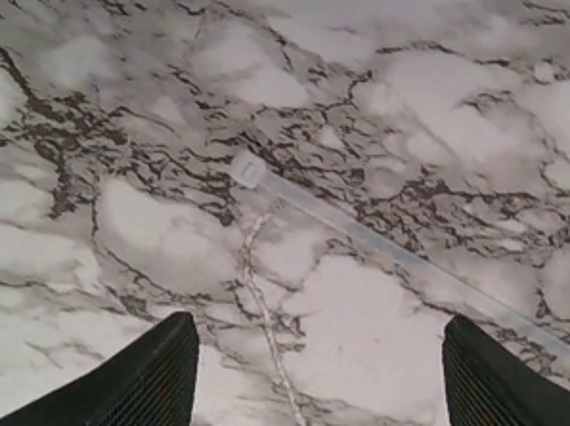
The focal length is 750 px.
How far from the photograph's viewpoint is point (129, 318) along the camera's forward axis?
19.9 cm

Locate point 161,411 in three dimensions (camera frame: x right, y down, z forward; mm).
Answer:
(-20, 32, 121)

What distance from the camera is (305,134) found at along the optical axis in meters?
0.193

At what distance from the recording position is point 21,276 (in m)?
0.192

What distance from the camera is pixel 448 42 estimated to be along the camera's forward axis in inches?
7.53

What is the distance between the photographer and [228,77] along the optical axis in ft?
0.610

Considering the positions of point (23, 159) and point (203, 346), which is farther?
point (203, 346)

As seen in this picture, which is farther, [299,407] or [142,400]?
[299,407]

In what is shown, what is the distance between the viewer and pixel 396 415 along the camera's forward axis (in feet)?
0.719

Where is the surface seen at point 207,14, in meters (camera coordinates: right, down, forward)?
(-0.018, -0.047, 0.181)

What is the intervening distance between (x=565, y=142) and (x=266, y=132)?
0.083 meters

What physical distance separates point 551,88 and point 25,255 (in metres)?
0.144

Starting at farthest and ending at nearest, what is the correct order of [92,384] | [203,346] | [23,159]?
[203,346]
[23,159]
[92,384]

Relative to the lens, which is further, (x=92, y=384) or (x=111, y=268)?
(x=111, y=268)

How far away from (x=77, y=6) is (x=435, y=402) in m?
0.146

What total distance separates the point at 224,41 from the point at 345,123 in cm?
3.7

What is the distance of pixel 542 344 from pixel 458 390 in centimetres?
10.0

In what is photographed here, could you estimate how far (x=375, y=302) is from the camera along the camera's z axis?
0.208 meters

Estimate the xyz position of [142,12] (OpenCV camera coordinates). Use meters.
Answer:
(-0.033, -0.047, 0.179)

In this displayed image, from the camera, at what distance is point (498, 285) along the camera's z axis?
0.212 meters

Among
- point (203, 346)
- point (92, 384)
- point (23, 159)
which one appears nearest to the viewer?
point (92, 384)

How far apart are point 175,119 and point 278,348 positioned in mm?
69

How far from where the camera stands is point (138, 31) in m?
0.180
